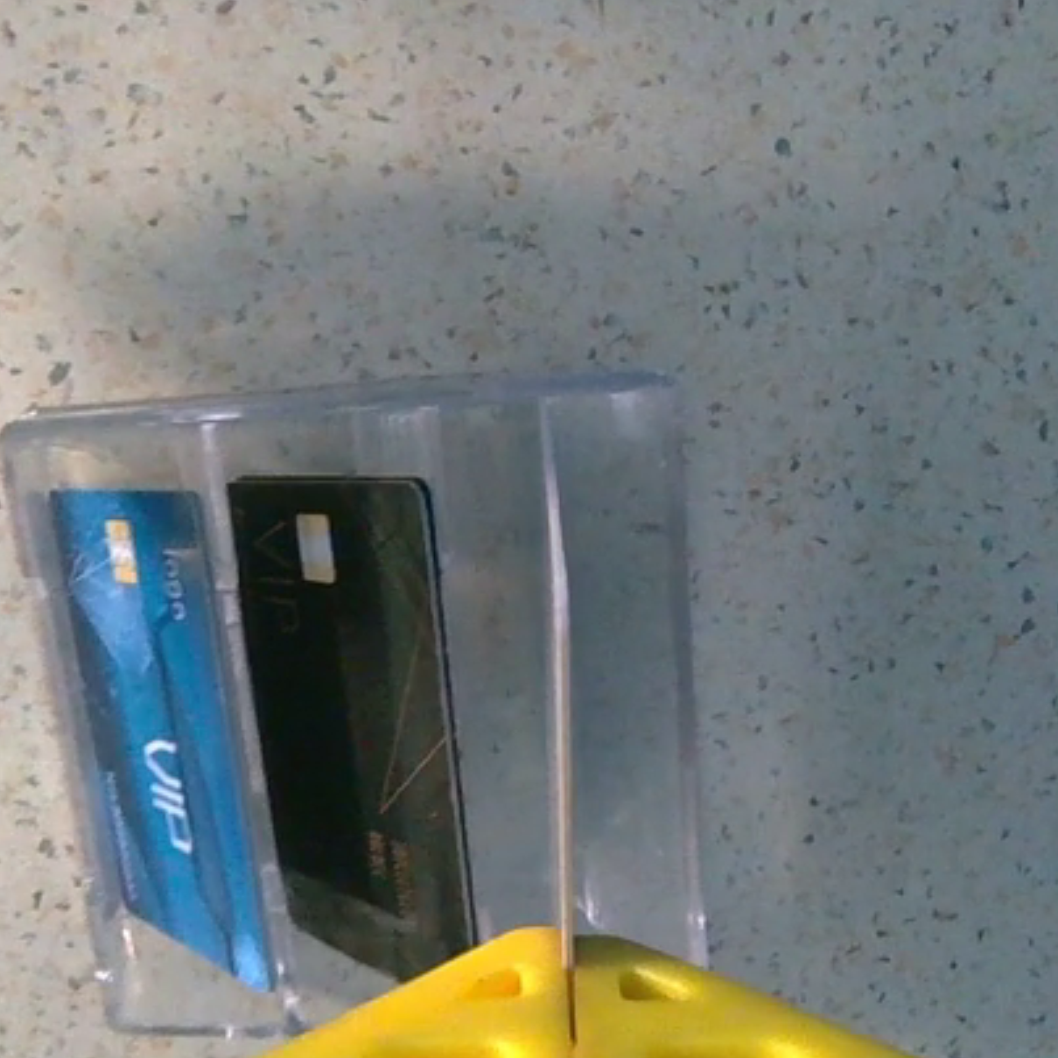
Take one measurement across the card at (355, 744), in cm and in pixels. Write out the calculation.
Physical size ~ 8.5 cm
Opposite edges: (326, 477), (380, 971)
Apparent size = sqrt((380 - 326)**2 + (971 - 477)**2) = 497 px
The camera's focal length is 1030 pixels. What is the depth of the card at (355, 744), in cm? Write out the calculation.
Distance = focal length * physical size / apparent size = 1030 * 8.5 / 497 = 17.6 cm
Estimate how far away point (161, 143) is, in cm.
18.7
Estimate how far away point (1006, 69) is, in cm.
19.2
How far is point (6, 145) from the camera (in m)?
0.185
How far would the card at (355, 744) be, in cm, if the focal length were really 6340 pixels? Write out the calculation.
Distance = focal length * physical size / apparent size = 6340 * 8.5 / 497 = 108.4 cm
